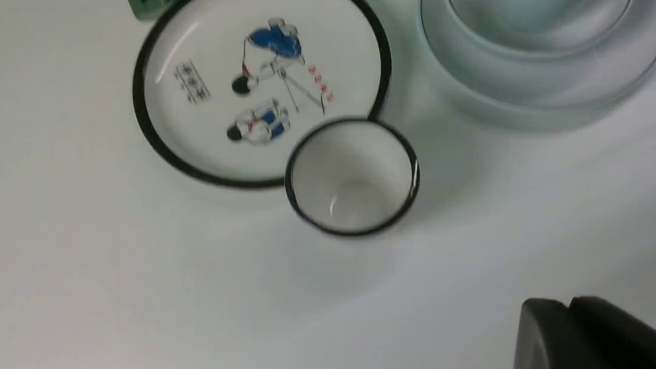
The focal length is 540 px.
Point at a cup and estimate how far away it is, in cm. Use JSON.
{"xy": [352, 163], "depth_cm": 34.6}
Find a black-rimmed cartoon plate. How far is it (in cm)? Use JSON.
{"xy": [264, 61], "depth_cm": 41.8}
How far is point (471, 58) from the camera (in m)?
0.400
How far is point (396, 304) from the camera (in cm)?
36.1
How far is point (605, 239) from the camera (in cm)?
36.4
